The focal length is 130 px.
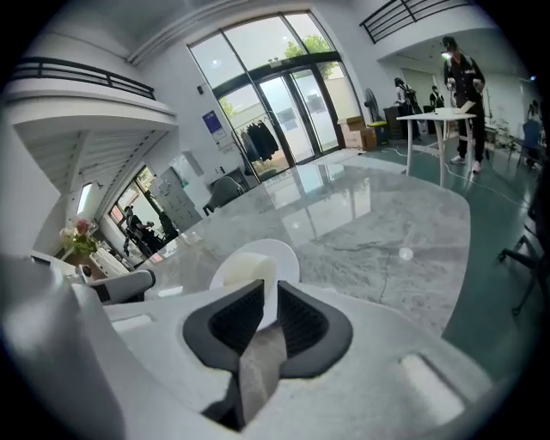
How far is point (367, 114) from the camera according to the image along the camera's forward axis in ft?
8.112

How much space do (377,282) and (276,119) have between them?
3.620 metres

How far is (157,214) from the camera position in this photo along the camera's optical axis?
3552 millimetres

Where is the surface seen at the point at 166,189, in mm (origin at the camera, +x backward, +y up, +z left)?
(-2589, 698, 2548)

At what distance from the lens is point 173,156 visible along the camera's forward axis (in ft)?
8.534

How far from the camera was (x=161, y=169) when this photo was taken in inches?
105.91

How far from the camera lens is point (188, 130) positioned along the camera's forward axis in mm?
2372

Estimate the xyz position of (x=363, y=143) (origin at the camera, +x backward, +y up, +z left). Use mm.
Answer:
(-2368, 1694, -2060)

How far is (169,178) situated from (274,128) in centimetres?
276.7

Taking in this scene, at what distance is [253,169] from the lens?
3.129 meters

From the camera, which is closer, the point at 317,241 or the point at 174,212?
the point at 317,241

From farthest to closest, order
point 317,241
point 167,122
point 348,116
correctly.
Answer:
point 348,116
point 167,122
point 317,241

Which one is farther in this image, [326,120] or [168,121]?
[326,120]

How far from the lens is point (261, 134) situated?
240.0 centimetres

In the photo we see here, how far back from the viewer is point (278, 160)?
10.829 feet

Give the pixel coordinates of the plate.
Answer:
(282, 254)

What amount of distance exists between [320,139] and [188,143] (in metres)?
3.306

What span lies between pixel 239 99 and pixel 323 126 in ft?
7.331
